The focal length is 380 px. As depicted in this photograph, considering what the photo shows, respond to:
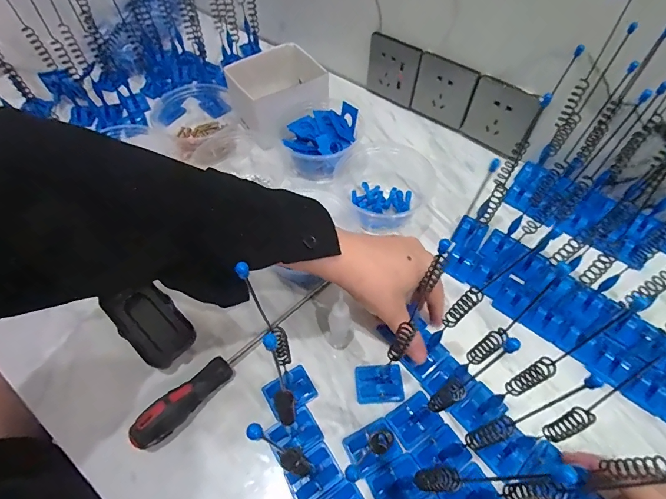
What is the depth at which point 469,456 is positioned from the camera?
13.00 inches

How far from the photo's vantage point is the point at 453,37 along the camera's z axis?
476 millimetres

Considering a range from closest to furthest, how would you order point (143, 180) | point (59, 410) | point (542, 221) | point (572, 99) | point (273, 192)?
point (143, 180) → point (273, 192) → point (59, 410) → point (572, 99) → point (542, 221)

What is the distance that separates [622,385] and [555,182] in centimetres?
23.2

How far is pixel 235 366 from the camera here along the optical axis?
1.229ft

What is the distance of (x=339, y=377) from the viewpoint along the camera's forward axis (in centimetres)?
37.2

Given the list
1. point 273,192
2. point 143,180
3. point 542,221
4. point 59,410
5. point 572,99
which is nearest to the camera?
point 143,180

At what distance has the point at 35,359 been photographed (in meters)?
0.373

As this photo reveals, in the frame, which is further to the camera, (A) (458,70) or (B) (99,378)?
(A) (458,70)

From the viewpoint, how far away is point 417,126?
1.877 feet

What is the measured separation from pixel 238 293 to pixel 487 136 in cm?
41.0

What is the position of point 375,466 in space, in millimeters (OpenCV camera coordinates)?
(37, 187, 325)

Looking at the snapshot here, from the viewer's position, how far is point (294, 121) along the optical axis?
1.668ft

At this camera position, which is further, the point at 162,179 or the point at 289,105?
the point at 289,105

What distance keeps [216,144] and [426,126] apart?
30.8cm

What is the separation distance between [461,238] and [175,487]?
1.245 ft

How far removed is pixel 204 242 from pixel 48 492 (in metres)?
0.334

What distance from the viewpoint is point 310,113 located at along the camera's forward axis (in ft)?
1.679

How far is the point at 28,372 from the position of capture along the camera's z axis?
1.205ft

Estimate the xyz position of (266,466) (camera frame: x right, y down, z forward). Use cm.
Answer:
(-5.7, 18.6, 32.1)

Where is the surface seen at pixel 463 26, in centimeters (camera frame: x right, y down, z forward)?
(16.2, -27.7, 46.7)

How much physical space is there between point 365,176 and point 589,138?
26.3 cm

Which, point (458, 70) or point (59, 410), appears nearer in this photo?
point (59, 410)
